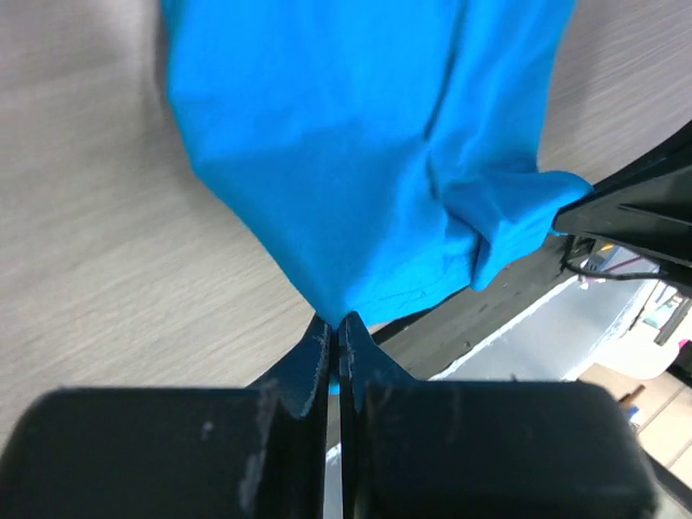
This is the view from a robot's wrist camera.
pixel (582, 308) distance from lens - 0.628 m
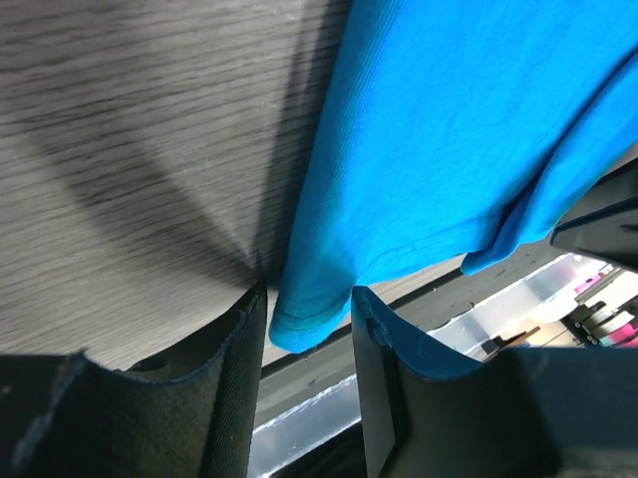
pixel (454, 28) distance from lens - 0.092 m
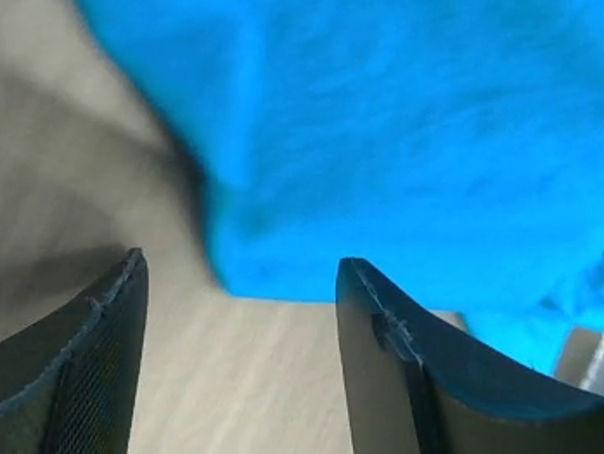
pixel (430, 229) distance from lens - 0.196 m
